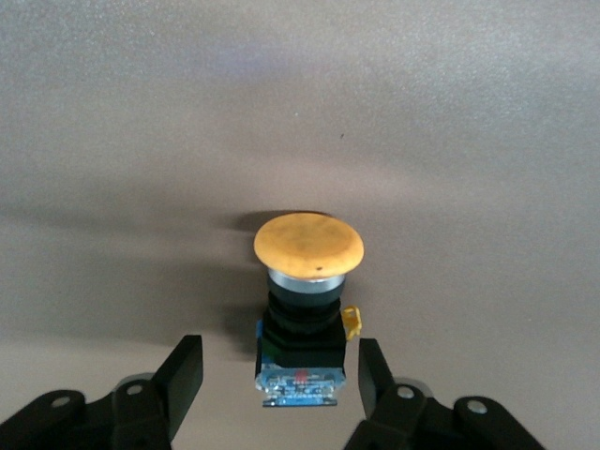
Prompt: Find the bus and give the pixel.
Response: The camera can't see the bus from here.

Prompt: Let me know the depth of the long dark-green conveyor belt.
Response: This image doesn't seem to have a long dark-green conveyor belt in it.

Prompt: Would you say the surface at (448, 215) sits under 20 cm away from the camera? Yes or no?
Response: Yes

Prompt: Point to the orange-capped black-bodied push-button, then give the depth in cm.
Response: (302, 309), 13.0 cm

